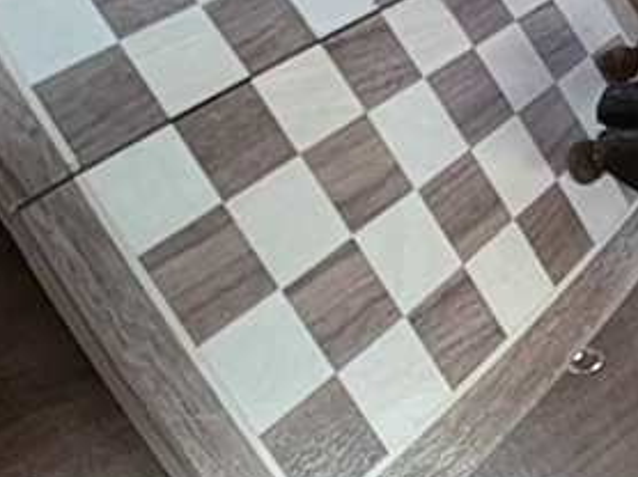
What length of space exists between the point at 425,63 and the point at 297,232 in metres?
0.085

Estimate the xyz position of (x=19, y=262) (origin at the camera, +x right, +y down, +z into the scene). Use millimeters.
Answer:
(-87, 8, 214)

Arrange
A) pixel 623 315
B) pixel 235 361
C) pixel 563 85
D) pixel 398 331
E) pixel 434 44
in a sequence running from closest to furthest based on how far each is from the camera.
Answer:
pixel 235 361, pixel 398 331, pixel 434 44, pixel 563 85, pixel 623 315

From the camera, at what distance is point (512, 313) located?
0.856 feet

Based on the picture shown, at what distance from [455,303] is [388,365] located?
0.033 m

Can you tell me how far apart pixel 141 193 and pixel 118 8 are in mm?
59

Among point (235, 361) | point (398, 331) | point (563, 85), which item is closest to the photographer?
point (235, 361)

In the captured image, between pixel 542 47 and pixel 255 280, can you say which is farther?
pixel 542 47

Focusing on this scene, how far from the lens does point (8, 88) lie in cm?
19.8

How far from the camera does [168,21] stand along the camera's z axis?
0.741 ft

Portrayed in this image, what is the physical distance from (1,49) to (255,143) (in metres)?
0.080

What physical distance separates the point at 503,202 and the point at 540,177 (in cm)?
2.4

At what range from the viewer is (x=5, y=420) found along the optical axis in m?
0.201

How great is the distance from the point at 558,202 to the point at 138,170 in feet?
0.522

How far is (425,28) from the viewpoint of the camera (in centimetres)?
27.2

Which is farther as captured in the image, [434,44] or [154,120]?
[434,44]

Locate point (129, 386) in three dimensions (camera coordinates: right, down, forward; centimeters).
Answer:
(-4.9, 3.9, 19.7)

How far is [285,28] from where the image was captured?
0.801 feet

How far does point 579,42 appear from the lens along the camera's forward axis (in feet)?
1.029

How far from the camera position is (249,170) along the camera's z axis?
0.226 meters

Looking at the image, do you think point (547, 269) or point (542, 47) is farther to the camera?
point (542, 47)

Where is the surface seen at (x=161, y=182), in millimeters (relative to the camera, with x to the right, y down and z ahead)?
(-44, -16, 213)

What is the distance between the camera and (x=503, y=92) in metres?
0.284
